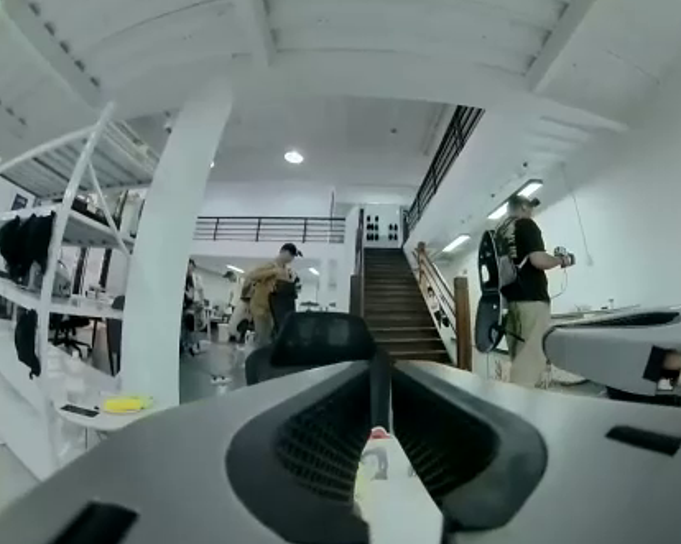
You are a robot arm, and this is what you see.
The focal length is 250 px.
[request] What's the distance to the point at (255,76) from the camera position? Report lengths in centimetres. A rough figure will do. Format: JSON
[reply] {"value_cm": 143}
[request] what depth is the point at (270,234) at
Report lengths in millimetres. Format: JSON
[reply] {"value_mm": 5760}
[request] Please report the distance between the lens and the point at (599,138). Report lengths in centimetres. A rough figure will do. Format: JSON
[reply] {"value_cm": 150}
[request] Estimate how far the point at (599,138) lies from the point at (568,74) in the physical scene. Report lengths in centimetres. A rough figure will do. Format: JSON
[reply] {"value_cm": 108}
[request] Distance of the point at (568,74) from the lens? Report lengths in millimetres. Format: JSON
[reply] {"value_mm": 1051}
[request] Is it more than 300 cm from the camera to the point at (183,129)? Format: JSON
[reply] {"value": false}
